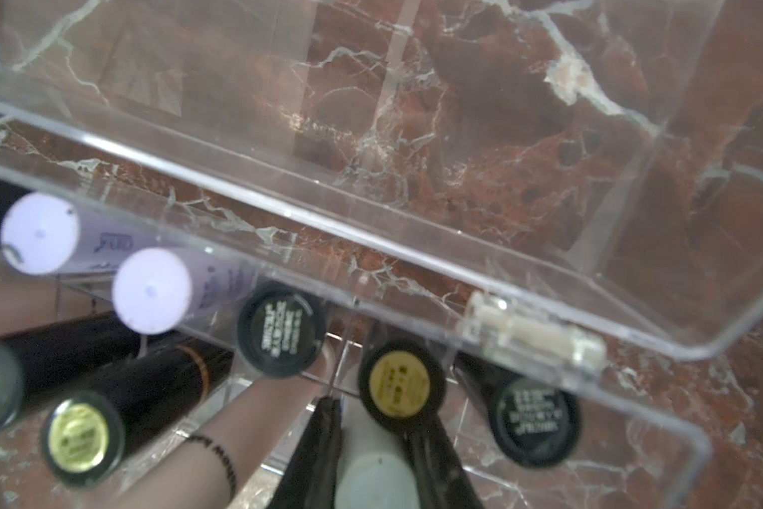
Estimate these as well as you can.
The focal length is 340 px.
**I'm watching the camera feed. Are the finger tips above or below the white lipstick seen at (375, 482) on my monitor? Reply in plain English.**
In the image, the finger tips are above the white lipstick seen at (375, 482).

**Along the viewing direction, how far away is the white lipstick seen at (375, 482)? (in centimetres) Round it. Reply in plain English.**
The depth is 7 cm.

